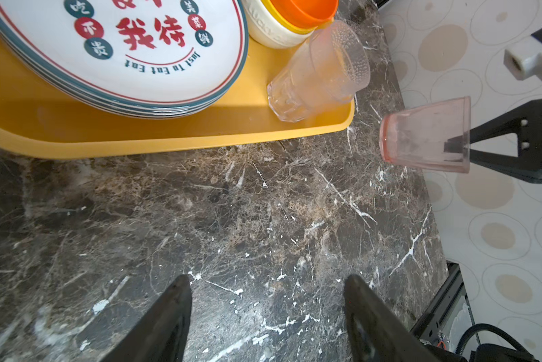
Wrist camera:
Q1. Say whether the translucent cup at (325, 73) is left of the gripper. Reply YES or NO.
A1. NO

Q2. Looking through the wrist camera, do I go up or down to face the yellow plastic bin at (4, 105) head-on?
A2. Up

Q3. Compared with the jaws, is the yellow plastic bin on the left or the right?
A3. Left

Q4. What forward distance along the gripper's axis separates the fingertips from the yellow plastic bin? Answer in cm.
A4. About 9.7 centimetres

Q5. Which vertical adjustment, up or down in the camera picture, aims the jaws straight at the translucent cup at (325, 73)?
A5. Up

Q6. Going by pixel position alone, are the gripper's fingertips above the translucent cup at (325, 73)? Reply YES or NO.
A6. NO

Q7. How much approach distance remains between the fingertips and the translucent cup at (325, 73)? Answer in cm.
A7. About 18.4 centimetres

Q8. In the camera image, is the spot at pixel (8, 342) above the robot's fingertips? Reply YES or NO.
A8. NO

